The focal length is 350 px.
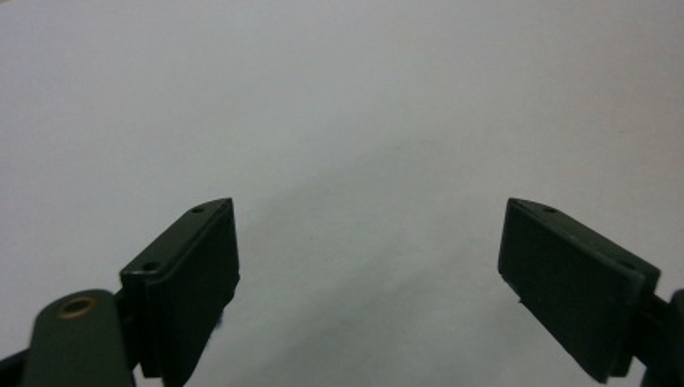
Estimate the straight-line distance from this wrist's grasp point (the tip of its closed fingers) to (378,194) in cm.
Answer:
4.2

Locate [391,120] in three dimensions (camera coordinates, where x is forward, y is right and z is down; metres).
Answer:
(0.177, 0.026, -0.037)

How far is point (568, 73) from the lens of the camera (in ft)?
0.605

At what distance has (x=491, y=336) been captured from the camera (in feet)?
0.393

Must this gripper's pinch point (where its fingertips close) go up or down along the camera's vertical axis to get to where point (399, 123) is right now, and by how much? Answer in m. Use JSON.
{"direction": "up", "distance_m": 0.042}

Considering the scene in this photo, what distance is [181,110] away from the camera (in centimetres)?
19.6

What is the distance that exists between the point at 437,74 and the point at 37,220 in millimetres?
213

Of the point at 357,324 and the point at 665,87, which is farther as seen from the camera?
the point at 665,87

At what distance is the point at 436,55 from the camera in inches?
7.92

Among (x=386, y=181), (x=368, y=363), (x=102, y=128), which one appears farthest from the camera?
(x=102, y=128)

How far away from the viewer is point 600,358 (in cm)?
7.0

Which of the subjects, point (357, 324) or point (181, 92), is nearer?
point (357, 324)

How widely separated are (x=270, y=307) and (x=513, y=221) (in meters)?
0.090

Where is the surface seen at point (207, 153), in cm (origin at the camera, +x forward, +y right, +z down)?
(17.7, -6.7, -2.0)

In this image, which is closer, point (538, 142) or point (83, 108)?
point (538, 142)

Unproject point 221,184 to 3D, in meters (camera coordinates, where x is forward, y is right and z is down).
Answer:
(0.166, -0.056, -0.004)

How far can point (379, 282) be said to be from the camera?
133mm

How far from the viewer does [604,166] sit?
15.2cm

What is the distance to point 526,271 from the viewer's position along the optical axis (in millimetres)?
89

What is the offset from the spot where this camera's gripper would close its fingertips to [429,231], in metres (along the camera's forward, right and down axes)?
(0.030, 0.026, 0.009)

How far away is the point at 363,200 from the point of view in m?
0.153

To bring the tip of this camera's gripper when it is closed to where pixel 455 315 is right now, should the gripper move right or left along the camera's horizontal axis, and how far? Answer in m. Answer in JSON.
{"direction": "right", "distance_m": 0.031}

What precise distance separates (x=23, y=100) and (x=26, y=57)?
1.91 inches

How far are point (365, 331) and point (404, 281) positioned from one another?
2.4cm

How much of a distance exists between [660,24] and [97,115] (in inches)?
12.89

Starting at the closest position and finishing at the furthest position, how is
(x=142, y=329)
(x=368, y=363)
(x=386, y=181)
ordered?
(x=142, y=329)
(x=368, y=363)
(x=386, y=181)

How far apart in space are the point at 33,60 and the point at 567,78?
1.093 feet
